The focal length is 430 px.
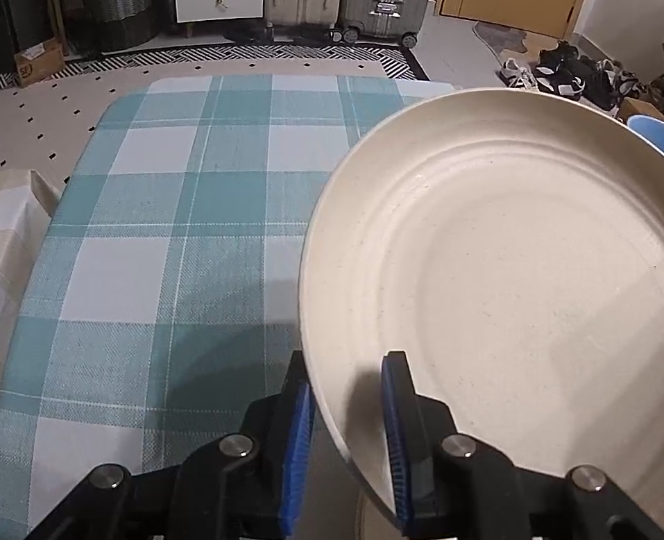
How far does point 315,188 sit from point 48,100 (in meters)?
1.74

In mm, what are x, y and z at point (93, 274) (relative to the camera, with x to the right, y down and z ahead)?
(-208, 6, 326)

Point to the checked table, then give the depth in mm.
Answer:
[168,234], 361 mm

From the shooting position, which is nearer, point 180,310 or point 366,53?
point 180,310

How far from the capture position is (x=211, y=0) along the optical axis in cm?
161.1

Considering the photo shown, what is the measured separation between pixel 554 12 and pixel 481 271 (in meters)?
3.14

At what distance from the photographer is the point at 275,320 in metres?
0.32

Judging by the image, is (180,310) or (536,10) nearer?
(180,310)

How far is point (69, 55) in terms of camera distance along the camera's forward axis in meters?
1.70

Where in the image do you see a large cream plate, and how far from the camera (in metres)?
(529, 290), 0.163 metres

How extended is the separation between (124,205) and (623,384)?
42.0 centimetres

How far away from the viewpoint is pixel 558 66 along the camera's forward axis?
187.2 cm

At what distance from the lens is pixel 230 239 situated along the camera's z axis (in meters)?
0.36

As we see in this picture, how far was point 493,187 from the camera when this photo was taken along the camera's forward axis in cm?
18.0

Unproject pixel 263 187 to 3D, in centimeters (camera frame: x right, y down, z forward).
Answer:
(-6.8, -8.0, 40.7)

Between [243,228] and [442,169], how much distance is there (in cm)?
23.2

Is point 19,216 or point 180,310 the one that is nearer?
point 180,310

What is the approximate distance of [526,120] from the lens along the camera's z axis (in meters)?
0.18

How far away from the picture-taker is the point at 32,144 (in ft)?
4.12
